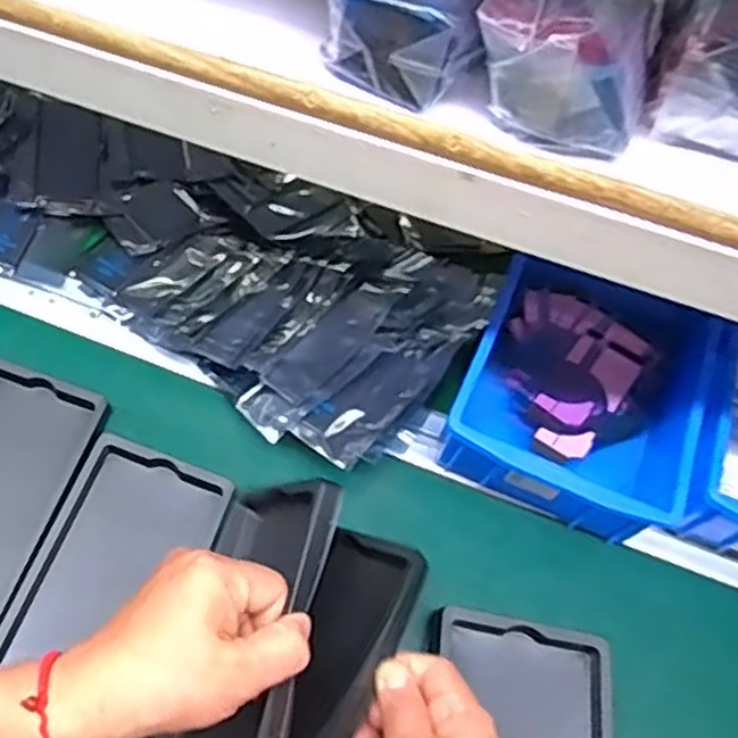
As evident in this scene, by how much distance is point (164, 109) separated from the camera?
40.6 cm

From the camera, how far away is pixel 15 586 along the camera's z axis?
1.422 ft

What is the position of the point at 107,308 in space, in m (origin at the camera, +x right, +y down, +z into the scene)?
(-0.185, -0.043, 0.549)

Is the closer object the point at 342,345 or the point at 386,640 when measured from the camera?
the point at 386,640

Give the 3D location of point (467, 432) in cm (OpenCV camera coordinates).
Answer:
(5.3, 3.6, 48.2)

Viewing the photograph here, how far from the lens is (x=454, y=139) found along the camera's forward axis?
36.5 cm

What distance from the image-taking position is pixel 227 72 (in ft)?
1.200

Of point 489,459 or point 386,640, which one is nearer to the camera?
point 386,640

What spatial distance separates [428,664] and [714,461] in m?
0.207

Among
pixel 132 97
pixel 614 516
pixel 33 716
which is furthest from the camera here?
pixel 614 516

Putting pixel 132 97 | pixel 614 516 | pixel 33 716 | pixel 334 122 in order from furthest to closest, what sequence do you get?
pixel 614 516 → pixel 132 97 → pixel 334 122 → pixel 33 716

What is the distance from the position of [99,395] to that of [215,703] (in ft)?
0.770

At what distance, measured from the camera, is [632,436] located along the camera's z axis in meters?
0.552

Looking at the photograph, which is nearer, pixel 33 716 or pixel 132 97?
pixel 33 716

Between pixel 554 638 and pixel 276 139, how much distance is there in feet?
1.006

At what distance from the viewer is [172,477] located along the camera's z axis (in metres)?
0.490

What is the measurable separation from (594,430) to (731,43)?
0.859 feet

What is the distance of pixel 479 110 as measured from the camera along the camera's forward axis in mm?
363

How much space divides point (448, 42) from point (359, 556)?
0.265 meters

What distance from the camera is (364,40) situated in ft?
1.119

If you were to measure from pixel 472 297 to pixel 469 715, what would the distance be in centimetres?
25.9

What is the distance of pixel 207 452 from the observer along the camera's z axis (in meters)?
0.511

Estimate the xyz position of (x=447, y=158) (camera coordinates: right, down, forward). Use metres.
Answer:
(0.032, -0.093, 0.370)
